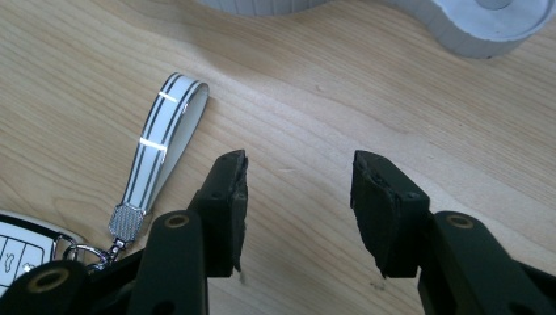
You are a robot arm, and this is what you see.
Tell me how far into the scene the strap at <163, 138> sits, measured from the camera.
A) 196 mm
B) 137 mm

B

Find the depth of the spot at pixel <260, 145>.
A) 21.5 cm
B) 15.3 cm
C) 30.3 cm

B

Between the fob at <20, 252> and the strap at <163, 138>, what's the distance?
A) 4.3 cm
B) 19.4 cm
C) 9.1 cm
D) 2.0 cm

C

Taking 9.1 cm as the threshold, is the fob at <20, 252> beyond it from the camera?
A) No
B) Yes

B

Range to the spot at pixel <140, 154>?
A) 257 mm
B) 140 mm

B

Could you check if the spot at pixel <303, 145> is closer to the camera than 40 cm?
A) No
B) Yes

B

